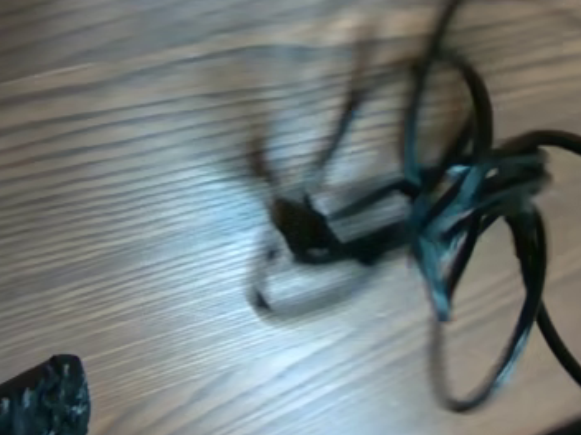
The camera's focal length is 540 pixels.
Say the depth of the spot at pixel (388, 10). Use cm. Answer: 19.2 cm
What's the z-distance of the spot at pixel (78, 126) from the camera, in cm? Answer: 18.9 cm
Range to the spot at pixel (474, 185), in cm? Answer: 23.7 cm
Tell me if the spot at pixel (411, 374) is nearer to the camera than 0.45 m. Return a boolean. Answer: true
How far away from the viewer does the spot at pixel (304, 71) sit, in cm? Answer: 19.8 cm
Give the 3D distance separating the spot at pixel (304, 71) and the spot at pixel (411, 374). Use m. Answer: 0.207 m
